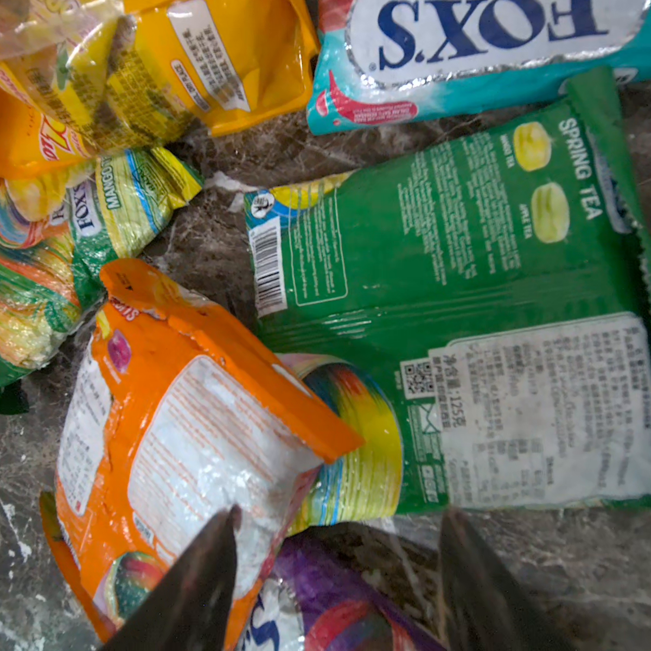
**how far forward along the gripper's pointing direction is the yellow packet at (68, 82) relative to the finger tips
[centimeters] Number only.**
9.4

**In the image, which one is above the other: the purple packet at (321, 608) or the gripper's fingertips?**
the gripper's fingertips

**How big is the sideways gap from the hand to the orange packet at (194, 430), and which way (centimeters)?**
left: 4.5

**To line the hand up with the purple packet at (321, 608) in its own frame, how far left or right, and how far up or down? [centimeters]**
left: 0.4; down: 5.4

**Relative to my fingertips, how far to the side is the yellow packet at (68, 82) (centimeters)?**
left: 9.6

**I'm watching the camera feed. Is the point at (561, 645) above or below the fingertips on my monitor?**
below

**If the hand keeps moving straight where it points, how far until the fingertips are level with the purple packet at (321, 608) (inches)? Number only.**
0.4

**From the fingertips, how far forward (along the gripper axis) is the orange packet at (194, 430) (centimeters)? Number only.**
3.0

